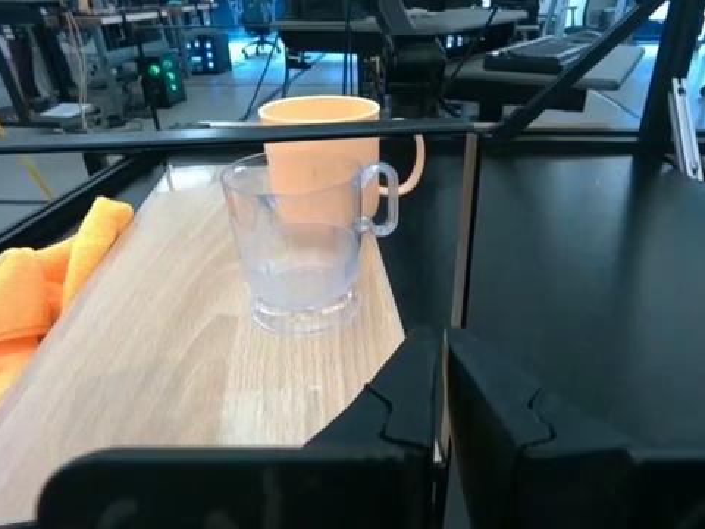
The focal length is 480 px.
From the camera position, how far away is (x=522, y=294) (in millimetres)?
373

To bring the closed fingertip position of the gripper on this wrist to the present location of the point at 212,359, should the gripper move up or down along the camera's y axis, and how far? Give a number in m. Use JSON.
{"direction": "down", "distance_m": 0.031}

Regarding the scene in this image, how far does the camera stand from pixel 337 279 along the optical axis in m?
0.277

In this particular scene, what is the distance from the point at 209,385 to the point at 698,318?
343 millimetres

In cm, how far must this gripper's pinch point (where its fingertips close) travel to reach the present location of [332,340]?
16.6

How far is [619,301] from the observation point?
35.5 centimetres

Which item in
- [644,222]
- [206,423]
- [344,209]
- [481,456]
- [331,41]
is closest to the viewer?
[481,456]

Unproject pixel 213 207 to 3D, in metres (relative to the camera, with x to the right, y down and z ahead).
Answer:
(-0.126, -0.052, 0.449)

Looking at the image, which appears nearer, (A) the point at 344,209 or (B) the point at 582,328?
(A) the point at 344,209

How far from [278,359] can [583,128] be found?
2.263ft

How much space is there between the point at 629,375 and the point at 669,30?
57.0 centimetres

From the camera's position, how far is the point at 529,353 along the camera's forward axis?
0.313 meters

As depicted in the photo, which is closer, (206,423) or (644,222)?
(206,423)

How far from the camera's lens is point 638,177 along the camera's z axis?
1.921 ft

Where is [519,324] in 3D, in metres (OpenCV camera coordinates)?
(0.124, 0.044, 0.342)

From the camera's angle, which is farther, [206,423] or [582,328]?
[582,328]

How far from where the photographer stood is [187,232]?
401mm

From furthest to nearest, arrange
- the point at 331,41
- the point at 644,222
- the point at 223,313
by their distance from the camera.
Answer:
the point at 331,41, the point at 644,222, the point at 223,313

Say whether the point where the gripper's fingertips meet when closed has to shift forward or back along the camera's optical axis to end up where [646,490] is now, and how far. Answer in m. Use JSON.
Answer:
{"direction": "back", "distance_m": 0.074}

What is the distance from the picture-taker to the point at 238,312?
299 millimetres

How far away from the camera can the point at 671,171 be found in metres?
0.597

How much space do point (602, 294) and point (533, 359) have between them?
0.349ft

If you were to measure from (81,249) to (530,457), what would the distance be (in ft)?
1.243

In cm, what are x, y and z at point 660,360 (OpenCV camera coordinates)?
(20.5, 6.4, 29.8)

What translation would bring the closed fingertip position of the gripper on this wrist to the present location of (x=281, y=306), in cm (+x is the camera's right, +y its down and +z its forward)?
(-6.1, 0.4, 17.4)

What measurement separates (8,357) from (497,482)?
0.318m

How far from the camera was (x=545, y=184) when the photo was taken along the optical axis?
0.573m
